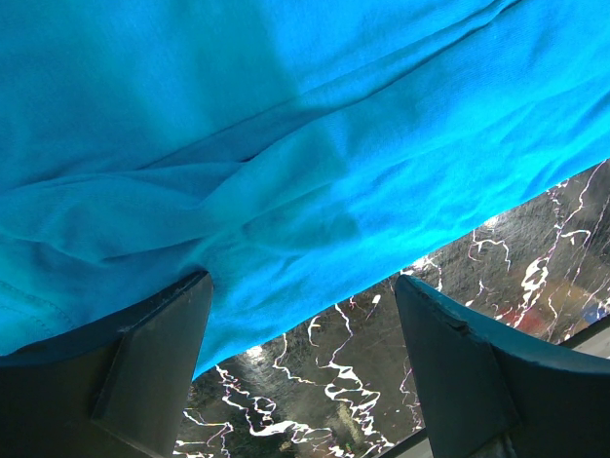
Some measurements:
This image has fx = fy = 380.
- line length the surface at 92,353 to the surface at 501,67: 146 mm
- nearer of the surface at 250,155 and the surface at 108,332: the surface at 108,332
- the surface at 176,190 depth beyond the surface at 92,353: 43 mm
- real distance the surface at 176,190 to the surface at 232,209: 17 mm
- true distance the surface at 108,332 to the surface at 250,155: 64 mm
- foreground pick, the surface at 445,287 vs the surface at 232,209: the surface at 232,209
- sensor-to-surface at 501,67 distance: 130 mm
